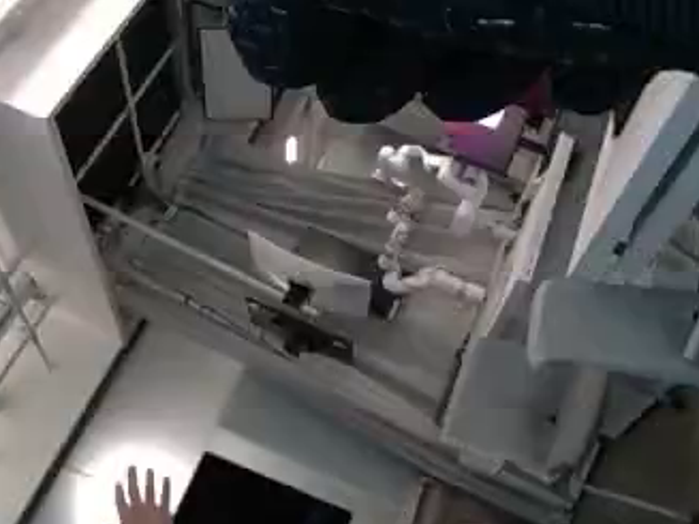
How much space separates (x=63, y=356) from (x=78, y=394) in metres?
0.233

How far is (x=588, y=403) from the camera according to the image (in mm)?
2860

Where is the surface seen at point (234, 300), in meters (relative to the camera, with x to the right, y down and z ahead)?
(-0.592, 0.193, 4.466)

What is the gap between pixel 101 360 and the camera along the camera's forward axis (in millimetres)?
4499

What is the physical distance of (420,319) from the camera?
4.530 metres

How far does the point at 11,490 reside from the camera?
4.175 m

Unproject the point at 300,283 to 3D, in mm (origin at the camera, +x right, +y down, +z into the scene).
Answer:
(-209, 88, 3707)

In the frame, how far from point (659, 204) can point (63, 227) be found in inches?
112.10

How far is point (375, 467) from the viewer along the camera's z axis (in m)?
4.376

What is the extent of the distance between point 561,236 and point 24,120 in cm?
206.8

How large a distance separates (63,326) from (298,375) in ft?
4.219

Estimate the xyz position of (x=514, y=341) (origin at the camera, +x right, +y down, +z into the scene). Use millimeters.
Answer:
(634, 301, 3325)

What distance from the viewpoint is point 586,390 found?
288.3 centimetres

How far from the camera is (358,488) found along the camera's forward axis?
170.16 inches

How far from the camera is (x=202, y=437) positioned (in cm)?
440.3

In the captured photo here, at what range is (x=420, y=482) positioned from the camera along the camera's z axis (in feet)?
14.236
